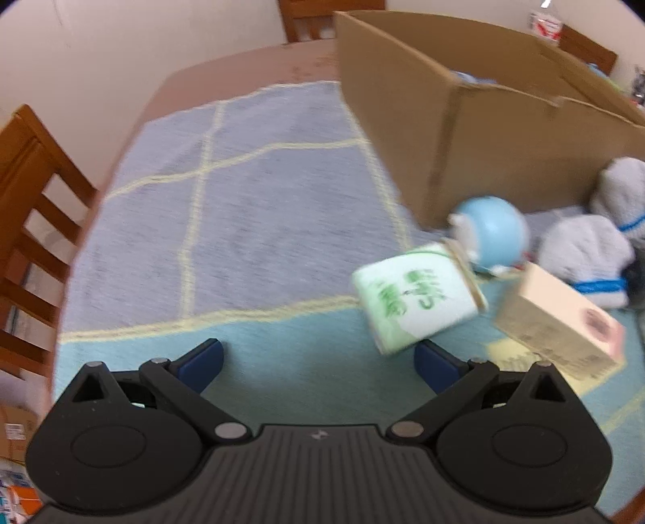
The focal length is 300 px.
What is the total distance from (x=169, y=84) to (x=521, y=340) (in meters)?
0.604

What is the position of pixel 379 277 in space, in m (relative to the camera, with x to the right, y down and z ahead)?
(0.028, 0.003, 0.137)

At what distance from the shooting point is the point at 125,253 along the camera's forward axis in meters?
0.197

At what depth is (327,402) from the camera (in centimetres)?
13.7

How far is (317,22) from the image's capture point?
0.754 metres

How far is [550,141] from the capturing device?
123 mm

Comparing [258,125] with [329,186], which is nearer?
[329,186]

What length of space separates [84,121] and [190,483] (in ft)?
4.630

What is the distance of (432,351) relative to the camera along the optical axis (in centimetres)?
12.0

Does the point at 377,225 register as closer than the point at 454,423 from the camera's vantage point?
No

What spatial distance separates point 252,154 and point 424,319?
199 mm

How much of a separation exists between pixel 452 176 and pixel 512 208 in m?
0.042

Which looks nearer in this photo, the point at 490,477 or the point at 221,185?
the point at 490,477

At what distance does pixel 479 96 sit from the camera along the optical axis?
0.103 metres

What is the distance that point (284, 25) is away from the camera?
740mm

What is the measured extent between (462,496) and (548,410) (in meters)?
0.038

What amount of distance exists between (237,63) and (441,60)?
0.351 m

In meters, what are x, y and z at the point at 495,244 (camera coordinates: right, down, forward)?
(0.095, -0.015, 0.142)

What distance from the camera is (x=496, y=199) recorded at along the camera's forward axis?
14.9 cm

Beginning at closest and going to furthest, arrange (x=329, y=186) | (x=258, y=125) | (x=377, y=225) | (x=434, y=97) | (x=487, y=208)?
(x=434, y=97)
(x=487, y=208)
(x=377, y=225)
(x=329, y=186)
(x=258, y=125)

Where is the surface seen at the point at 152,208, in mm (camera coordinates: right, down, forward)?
(-140, -53, 221)

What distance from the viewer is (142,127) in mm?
321

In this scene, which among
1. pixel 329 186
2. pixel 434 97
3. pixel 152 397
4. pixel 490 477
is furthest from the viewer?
pixel 329 186
